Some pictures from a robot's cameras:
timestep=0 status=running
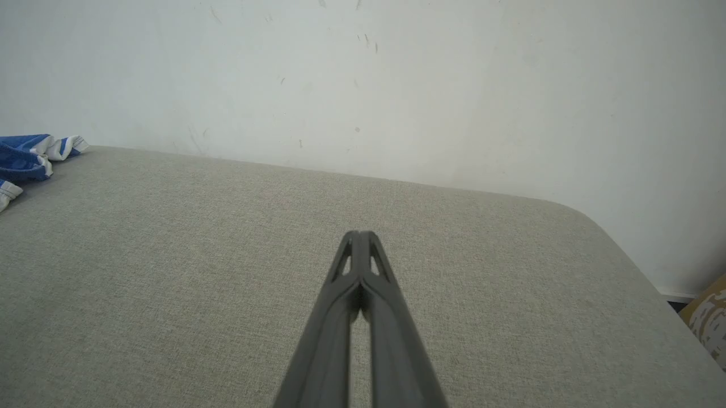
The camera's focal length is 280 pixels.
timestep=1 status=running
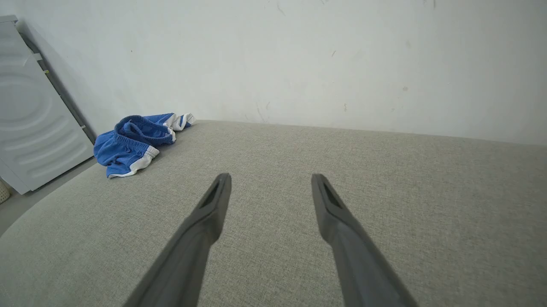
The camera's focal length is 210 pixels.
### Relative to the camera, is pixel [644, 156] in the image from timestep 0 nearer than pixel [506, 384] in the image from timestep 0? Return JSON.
{"answer": false}

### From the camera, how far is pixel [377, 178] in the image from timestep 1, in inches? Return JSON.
{"answer_in": 10.5}

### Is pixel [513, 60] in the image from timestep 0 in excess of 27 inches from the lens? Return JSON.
{"answer": false}

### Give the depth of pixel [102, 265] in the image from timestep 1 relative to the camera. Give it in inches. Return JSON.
{"answer_in": 9.4}

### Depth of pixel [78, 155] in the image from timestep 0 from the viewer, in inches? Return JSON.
{"answer_in": 19.4}

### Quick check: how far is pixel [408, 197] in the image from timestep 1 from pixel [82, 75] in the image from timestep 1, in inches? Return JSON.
{"answer_in": 60.4}

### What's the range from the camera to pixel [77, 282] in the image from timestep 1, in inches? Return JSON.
{"answer_in": 9.1}

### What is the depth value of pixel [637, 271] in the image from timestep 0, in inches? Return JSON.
{"answer_in": 13.8}

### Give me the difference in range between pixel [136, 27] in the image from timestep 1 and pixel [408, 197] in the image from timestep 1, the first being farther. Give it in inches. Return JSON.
{"answer_in": 18.9}

